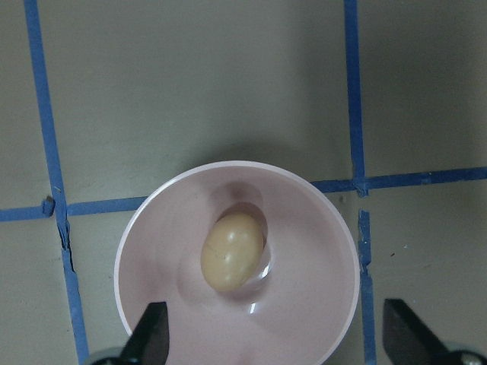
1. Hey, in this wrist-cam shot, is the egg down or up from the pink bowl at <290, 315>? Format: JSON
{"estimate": "up"}
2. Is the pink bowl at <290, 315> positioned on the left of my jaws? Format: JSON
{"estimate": false}
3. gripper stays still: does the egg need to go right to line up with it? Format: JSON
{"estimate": true}
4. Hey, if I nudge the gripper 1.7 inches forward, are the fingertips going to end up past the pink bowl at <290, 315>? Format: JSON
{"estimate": false}
